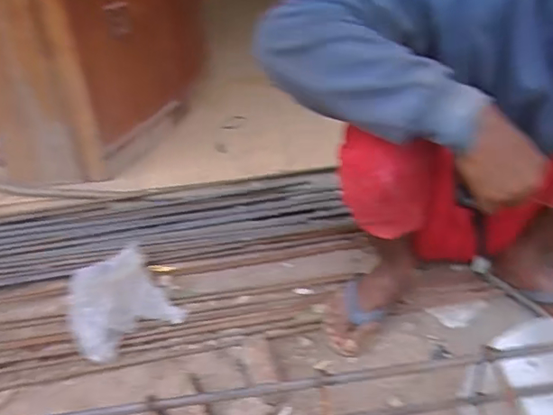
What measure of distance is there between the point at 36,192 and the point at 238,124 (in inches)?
23.30

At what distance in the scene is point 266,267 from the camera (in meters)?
1.080

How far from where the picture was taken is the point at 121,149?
1373 mm

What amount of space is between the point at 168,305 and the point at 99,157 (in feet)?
1.678

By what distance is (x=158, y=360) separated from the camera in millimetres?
919

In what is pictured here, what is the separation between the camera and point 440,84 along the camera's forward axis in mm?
516

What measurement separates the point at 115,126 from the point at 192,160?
0.214 meters

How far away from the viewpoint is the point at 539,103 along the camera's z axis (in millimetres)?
643

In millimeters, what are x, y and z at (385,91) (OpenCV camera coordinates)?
(113, -120, 541)

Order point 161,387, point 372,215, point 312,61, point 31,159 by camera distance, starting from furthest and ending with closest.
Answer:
point 31,159, point 161,387, point 372,215, point 312,61

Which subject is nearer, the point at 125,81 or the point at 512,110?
the point at 512,110

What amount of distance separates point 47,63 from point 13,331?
0.598 meters

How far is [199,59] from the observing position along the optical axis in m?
1.698

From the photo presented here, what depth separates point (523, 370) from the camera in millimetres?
581

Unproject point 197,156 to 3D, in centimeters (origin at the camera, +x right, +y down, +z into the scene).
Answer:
(-21.6, -13.9, 143.1)

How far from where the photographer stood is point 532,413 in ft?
1.794

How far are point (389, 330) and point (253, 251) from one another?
1.147 ft

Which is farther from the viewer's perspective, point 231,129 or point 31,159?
point 231,129

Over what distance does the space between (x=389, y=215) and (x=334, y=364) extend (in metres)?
0.290

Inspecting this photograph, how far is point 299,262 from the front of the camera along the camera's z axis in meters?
1.084

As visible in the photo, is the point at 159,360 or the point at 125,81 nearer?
the point at 159,360

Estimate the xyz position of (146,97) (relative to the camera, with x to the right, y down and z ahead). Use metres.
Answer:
(-0.370, -0.313, 1.503)

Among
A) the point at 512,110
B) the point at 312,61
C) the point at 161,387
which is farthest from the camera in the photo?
the point at 161,387
